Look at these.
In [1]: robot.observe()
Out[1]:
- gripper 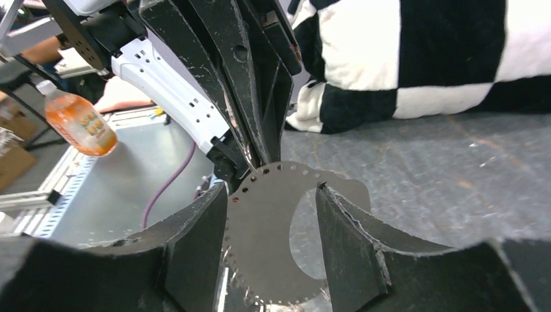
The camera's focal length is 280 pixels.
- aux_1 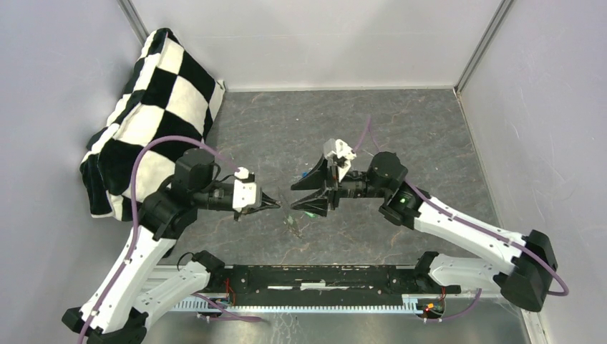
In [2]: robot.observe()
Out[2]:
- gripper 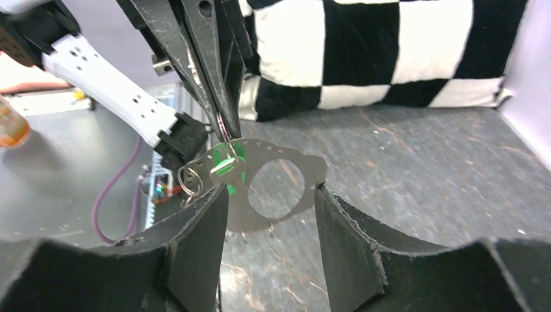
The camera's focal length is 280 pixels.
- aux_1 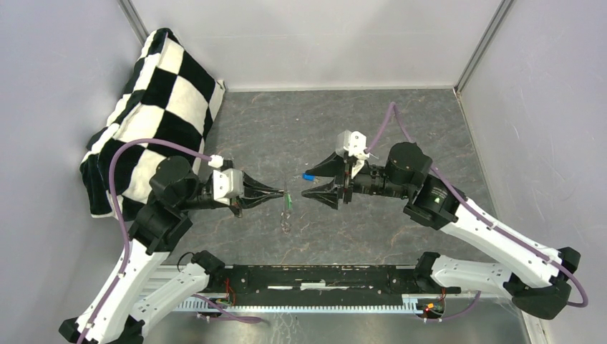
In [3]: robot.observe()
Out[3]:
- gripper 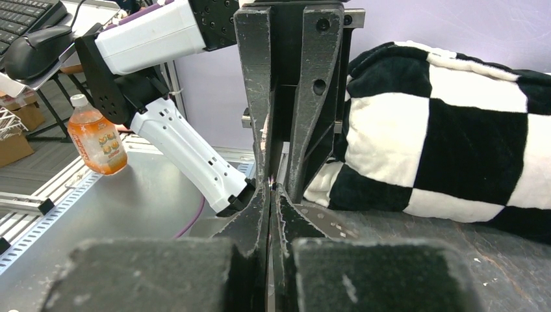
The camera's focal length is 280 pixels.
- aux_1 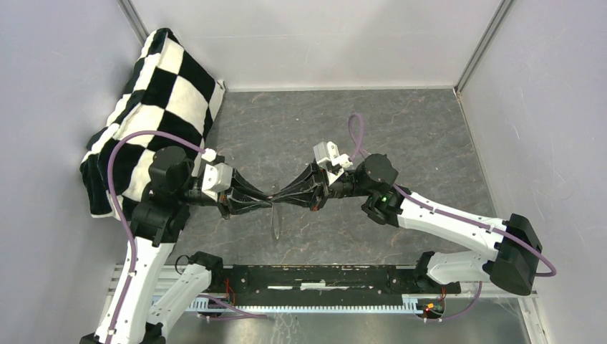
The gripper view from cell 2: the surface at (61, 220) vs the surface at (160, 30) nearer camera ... surface at (160, 30)
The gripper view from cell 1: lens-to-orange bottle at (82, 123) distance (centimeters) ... 64.4
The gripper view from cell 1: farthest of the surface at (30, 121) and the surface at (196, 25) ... surface at (30, 121)
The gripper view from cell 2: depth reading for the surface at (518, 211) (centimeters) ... 53.2
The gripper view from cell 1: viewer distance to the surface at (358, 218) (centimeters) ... 9.4
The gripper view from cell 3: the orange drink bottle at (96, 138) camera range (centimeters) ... 64.5
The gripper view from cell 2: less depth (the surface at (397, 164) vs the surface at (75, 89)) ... surface at (397, 164)
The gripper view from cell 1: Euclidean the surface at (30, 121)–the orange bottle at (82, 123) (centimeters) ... 250.3
